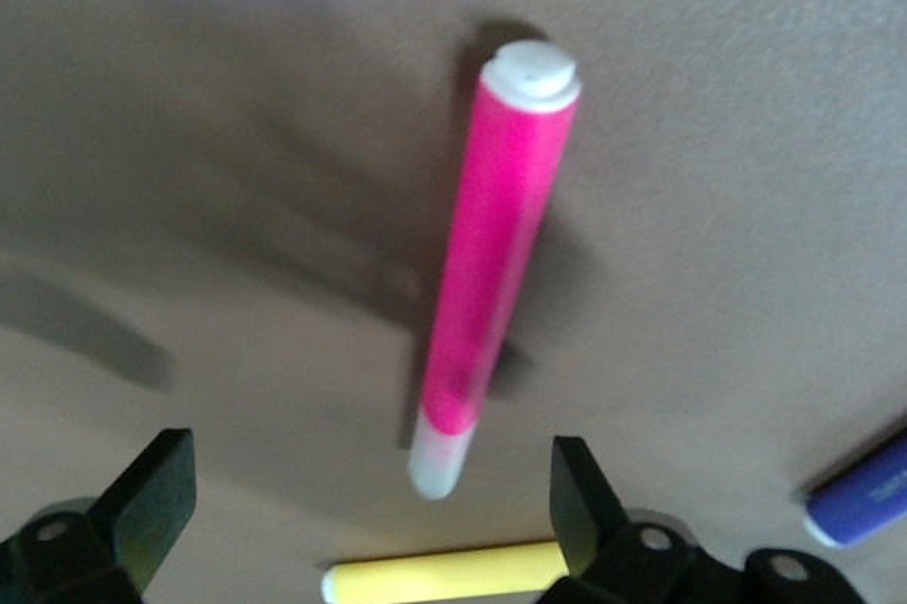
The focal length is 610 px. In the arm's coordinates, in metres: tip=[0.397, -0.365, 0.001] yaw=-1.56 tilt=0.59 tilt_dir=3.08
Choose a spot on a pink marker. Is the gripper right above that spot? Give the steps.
Pink marker: at (529, 88)
Going straight down, the gripper lands at: (376, 430)
Error right in the image ≈ 0.030 m
Error up in the image ≈ 0.113 m
Image right, in the arm's axes = (cos(yaw), sin(yaw)) = (cos(-1.56), sin(-1.56)) = (0.011, -1.000)
Image up, in the arm's axes = (-sin(yaw), cos(yaw)) = (1.000, 0.011)
Move = error right * image right + error up * image up = 0.030 * (0.011, -1.000) + 0.113 * (1.000, 0.011) = (0.113, -0.029) m
Target = tip + move = (0.397, -0.365) + (0.113, -0.029) = (0.510, -0.394) m
Distance to move = sqrt(0.113^2 + (-0.029)^2) = 0.117 m
Lined up (within 0.02 m)? 0.117 >= 0.02, so no
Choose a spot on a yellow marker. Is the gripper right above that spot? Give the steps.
Yellow marker: at (516, 568)
Going straight down, the gripper lands at: (376, 430)
Error right in the image ≈ 0.048 m
Error up in the image ≈ -0.083 m
Image right, in the arm's axes = (cos(yaw), sin(yaw)) = (cos(-1.56), sin(-1.56)) = (0.011, -1.000)
Image up, in the arm's axes = (-sin(yaw), cos(yaw)) = (1.000, 0.011)
Move = error right * image right + error up * image up = 0.048 * (0.011, -1.000) + (-0.083) * (1.000, 0.011) = (-0.082, -0.049) m
Target = tip + move = (0.397, -0.365) + (-0.082, -0.049) = (0.315, -0.414) m
Distance to move = sqrt((-0.082)^2 + (-0.049)^2) = 0.096 m
Lined up (within 0.02 m)? 0.096 >= 0.02, so no
